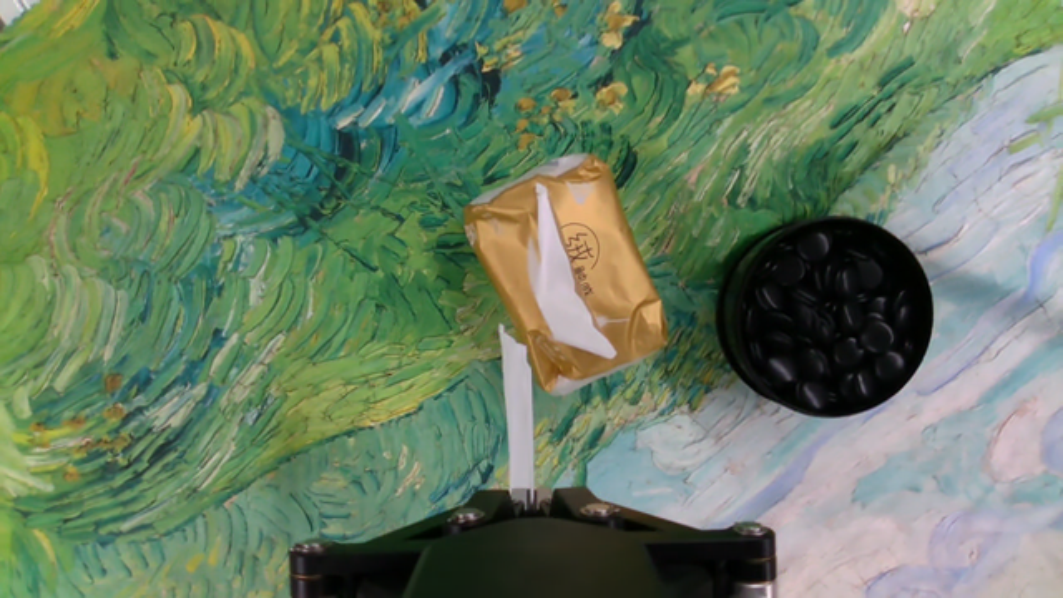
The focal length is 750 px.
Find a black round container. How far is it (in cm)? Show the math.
Pixel: (824, 314)
Edges: (718, 317), (932, 317)
Span in pixels = 932 - 718 = 214 px
Actual span: about 13.4 cm
Depth = focal length * actual span / span in pixels = 750 * 13.4 / 214 = 47.0 cm
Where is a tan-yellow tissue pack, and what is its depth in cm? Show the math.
Pixel: (548, 231)
Edges: (526, 177), (615, 370)
Span in pixels = sqrt((615 - 526)^2 + (370 - 177)^2) = 213 px
Actual span: about 13.1 cm
Depth = focal length * actual span / span in pixels = 750 * 13.1 / 213 = 46.1 cm
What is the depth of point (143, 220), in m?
0.49
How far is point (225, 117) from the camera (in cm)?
49.2
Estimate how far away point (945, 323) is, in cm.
53.1
